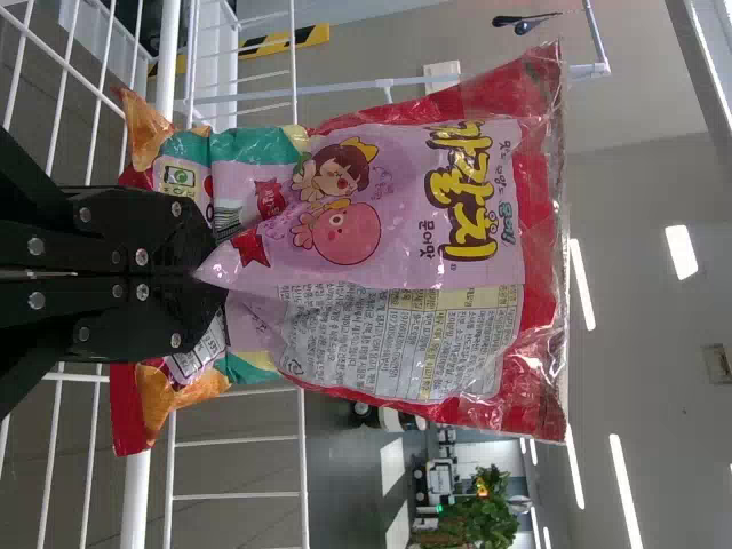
Looking at this photo, what's the depth of the bag near x=399, y=263? In mm, please. A rough figure will do.
166
Depth reading at the surface at x=546, y=219? In mm, please. A rough figure will do.
186
Is it the case that the surface at x=421, y=297 is closer to the camera than the surface at x=284, y=68?
Yes
am i right that the surface at x=332, y=71 is further from camera than the surface at x=527, y=412
Yes
